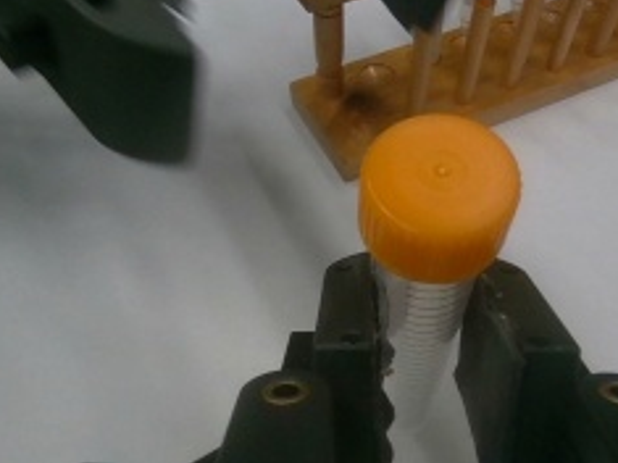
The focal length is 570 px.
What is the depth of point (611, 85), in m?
0.33
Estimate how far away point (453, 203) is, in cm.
6.0
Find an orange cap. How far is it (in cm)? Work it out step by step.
Pixel: (440, 174)
Opposite edges: (434, 282), (444, 117)
Size in the image = sqrt((444 - 434)^2 + (282 - 117)^2) = 165 px
True size ≈ 1.9 cm
Depth = focal length * true size / size in the image = 570 * 1.9 / 165 = 6.6 cm
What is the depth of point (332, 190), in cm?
28.5
